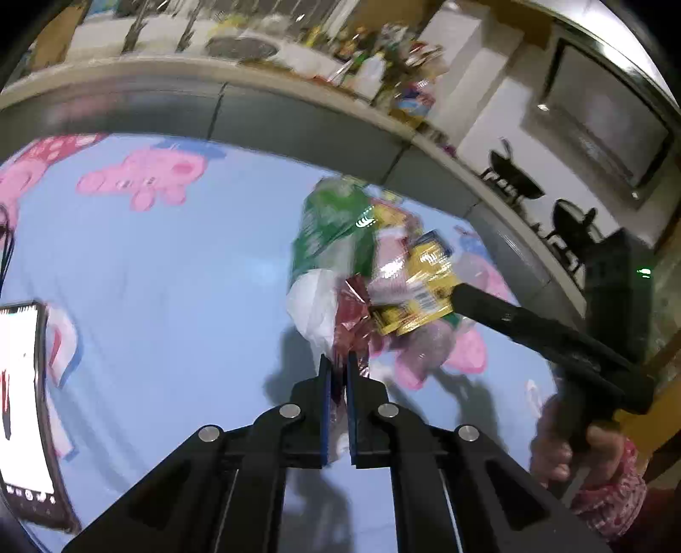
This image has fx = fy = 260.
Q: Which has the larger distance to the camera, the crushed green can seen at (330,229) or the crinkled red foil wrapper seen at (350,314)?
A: The crushed green can
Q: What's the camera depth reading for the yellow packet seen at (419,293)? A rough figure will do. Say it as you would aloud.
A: Twenty-four centimetres
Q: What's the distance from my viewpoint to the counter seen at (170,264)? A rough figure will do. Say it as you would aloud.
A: Nineteen centimetres
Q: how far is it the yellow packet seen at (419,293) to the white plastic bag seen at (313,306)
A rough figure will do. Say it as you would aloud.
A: Fifteen centimetres
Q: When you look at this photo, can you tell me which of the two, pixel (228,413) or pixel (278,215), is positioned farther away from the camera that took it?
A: Pixel (278,215)
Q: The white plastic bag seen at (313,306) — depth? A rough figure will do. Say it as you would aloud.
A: Twelve centimetres
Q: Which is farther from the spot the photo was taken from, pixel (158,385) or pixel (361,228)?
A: Pixel (361,228)
